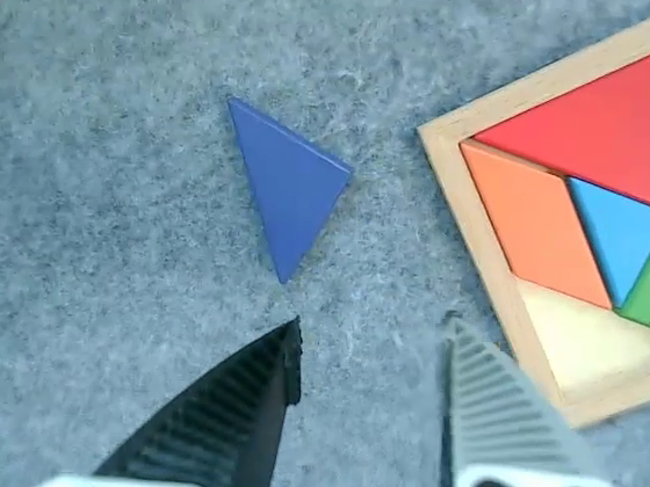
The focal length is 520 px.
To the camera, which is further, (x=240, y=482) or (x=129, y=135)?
(x=129, y=135)

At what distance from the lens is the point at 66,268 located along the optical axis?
0.197 metres

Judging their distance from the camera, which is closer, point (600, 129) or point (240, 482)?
point (240, 482)

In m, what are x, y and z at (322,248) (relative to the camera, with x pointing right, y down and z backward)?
(-0.001, 0.002, -0.188)

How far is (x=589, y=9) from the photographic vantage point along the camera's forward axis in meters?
0.164

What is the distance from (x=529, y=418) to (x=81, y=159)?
6.55 inches

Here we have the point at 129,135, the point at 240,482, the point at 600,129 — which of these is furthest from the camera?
the point at 129,135

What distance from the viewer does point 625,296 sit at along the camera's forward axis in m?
0.174

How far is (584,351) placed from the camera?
0.186m

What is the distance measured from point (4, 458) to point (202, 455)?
18.5cm

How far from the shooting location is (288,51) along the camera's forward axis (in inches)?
6.83

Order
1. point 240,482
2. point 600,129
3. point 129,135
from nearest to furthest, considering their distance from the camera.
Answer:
point 240,482, point 600,129, point 129,135

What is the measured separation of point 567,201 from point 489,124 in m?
0.036

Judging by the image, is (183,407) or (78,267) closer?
(183,407)

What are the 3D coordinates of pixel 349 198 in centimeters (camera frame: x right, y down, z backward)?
(0.9, -1.6, -18.3)

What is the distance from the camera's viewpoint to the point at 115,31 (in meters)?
0.176

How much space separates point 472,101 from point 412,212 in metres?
0.041

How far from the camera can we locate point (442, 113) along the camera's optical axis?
17.4 centimetres

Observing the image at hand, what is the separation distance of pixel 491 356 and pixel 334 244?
9.0 cm

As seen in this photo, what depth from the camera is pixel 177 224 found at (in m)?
0.190

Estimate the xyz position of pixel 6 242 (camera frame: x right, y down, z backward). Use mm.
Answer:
(-118, 0, -197)

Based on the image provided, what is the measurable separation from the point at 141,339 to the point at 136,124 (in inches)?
3.15

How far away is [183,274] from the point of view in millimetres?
194
